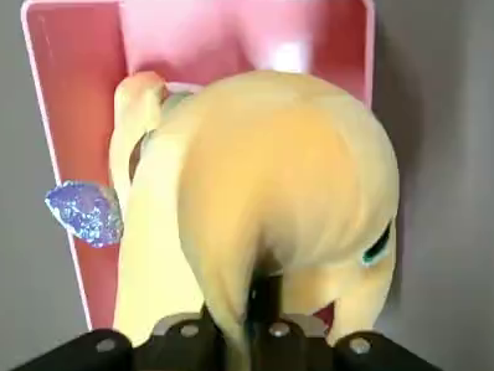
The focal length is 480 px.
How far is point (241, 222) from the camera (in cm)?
12.8
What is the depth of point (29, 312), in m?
0.592
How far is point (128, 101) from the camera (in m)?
0.378
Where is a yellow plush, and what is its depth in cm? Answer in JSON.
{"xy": [263, 175], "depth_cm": 13.2}
